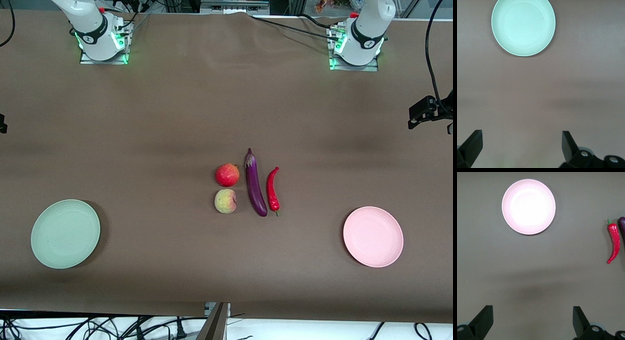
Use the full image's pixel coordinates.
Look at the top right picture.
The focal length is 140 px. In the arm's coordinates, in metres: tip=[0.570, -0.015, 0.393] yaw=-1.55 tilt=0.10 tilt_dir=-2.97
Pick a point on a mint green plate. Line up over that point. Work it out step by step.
Mint green plate: at (523, 27)
Spot straight below the gripper: (527, 79)
Offset right in the image ≈ -0.011 m
Offset up in the image ≈ 0.194 m
Image right, in the arm's axes = (cos(yaw), sin(yaw)) = (cos(-1.55), sin(-1.55)) = (0.021, -1.000)
Image up, in the arm's axes = (-sin(yaw), cos(yaw)) = (1.000, 0.021)
Move = offset right · image right + offset up · image up = -0.011 · (0.021, -1.000) + 0.194 · (1.000, 0.021) = (0.194, 0.015) m
New position = tip + move = (0.570, -0.015) + (0.194, 0.015) = (0.764, 0.000) m
Distance to move = √(0.194² + 0.015²) = 0.195 m
Lined up already (within 0.02 m)? 0.195 ≥ 0.02, so no
